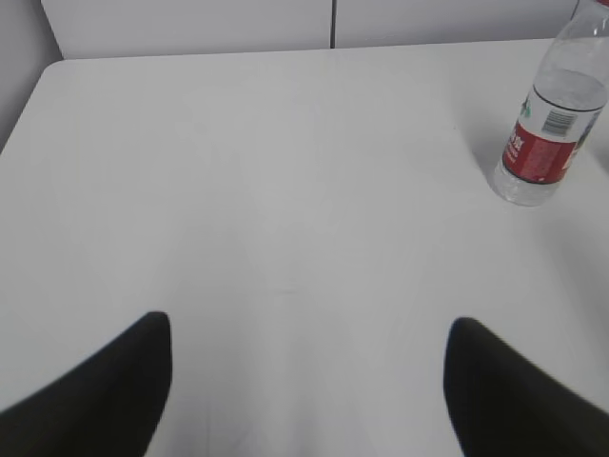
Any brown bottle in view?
Nope.
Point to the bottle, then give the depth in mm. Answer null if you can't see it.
(552, 119), 420mm
